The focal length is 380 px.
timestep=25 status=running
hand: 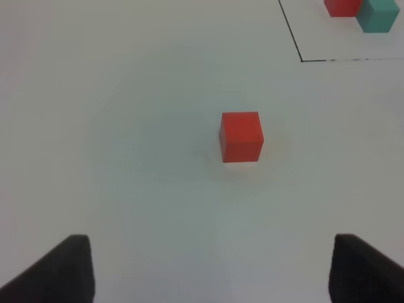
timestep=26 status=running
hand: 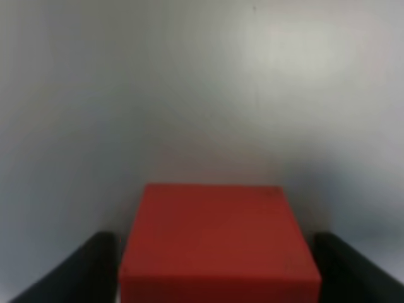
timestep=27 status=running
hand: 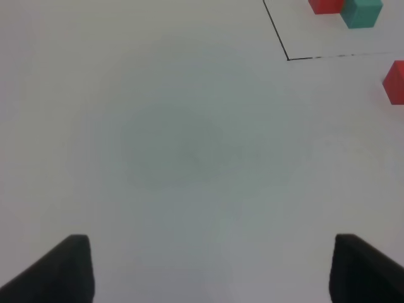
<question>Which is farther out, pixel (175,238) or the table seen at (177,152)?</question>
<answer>The table seen at (177,152).</answer>
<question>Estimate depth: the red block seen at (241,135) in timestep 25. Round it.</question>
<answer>39cm.</answer>
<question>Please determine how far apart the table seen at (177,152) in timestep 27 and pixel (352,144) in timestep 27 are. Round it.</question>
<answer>20cm.</answer>
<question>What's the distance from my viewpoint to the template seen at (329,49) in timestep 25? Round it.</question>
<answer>54cm.</answer>
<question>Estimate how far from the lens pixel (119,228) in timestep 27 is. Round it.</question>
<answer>36cm.</answer>
